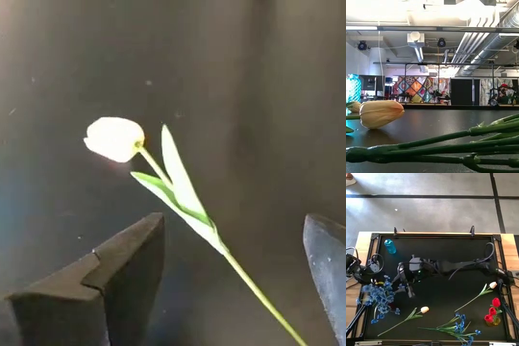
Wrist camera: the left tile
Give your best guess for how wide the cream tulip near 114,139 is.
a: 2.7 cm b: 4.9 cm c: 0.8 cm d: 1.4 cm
b

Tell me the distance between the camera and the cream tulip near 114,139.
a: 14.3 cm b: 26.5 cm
b

